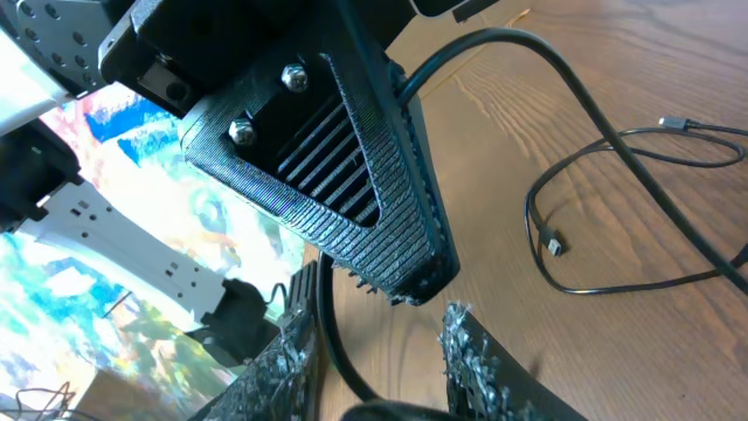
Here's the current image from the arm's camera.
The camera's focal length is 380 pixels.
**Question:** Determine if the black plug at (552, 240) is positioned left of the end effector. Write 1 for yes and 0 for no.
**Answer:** 0

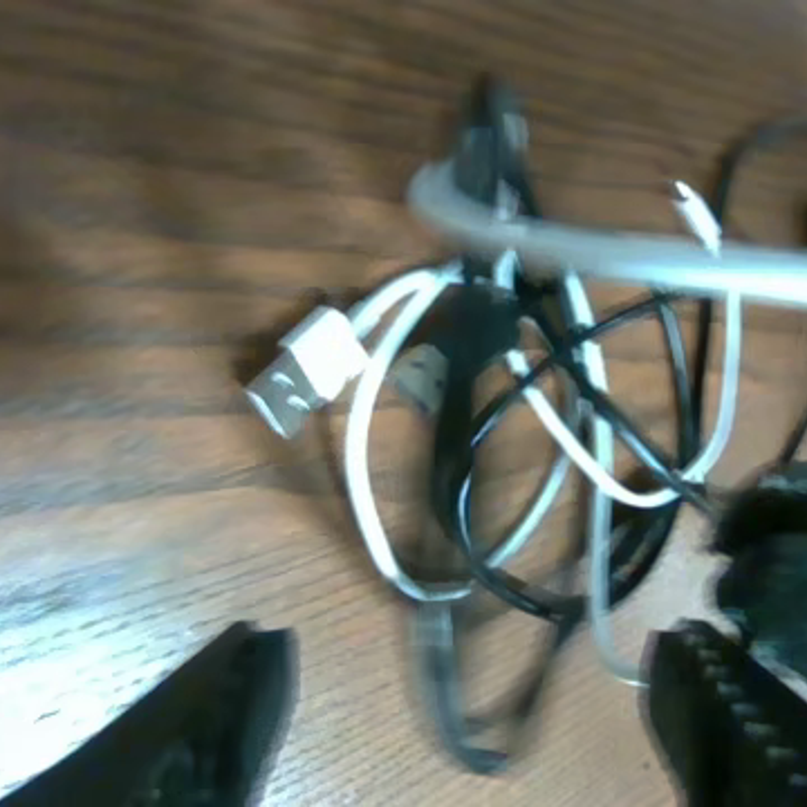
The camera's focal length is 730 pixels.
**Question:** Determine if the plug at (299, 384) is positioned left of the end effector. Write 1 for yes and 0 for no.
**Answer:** 1

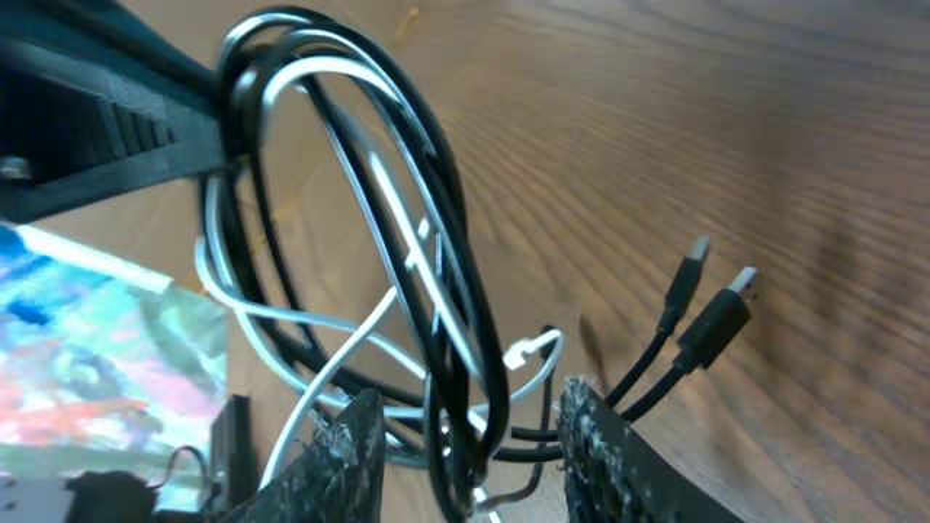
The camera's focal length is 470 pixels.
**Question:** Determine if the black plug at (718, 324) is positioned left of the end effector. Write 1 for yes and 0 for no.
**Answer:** 0

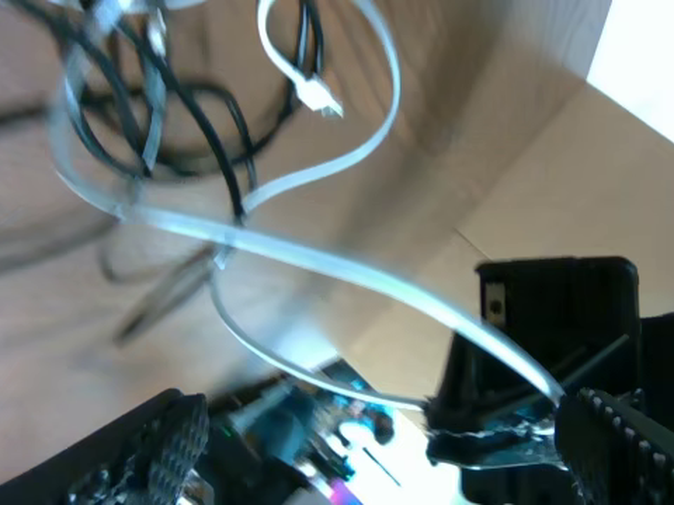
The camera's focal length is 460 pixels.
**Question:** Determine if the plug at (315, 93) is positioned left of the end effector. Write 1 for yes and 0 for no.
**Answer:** 1

